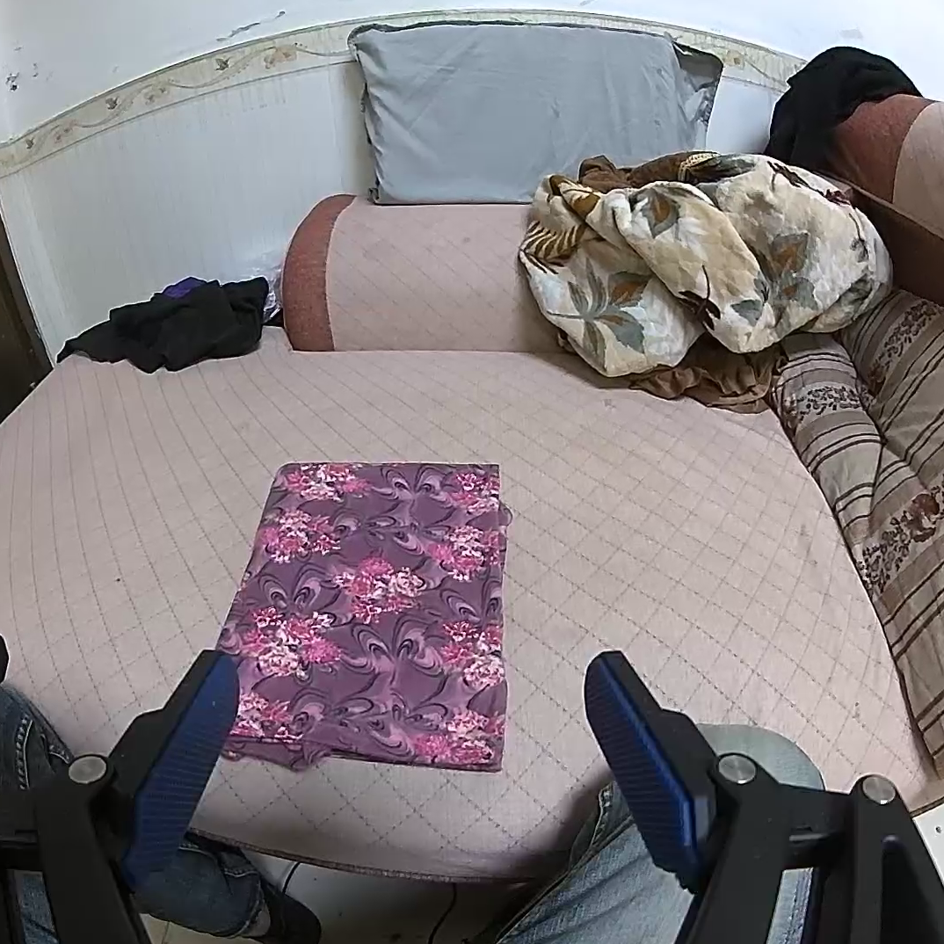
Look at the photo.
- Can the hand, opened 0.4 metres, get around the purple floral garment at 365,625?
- yep
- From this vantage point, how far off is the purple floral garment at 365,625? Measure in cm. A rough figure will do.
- 43 centimetres
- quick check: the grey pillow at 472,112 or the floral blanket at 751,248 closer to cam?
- the floral blanket
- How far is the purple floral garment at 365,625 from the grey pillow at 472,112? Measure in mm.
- 774 millimetres
